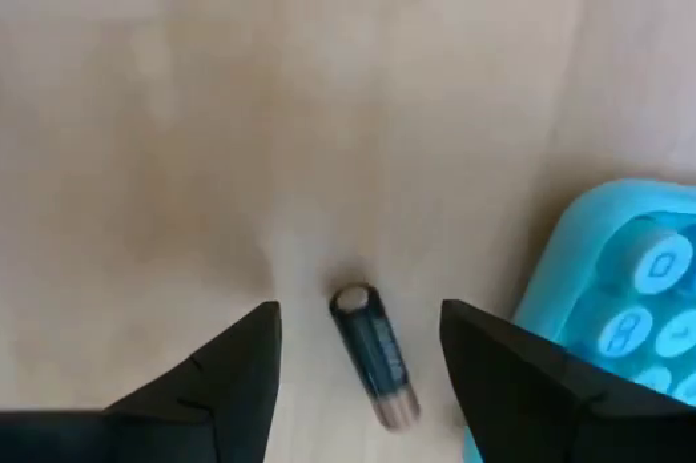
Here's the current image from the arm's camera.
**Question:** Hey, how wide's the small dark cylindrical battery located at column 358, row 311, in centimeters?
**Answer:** 1.2 centimeters

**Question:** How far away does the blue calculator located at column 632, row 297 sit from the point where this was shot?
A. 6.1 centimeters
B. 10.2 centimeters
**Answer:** B

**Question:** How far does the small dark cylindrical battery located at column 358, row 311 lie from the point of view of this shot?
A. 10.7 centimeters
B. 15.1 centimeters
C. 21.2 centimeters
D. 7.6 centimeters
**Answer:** A

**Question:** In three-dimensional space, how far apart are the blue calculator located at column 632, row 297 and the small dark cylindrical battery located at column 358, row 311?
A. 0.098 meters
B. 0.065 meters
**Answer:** B

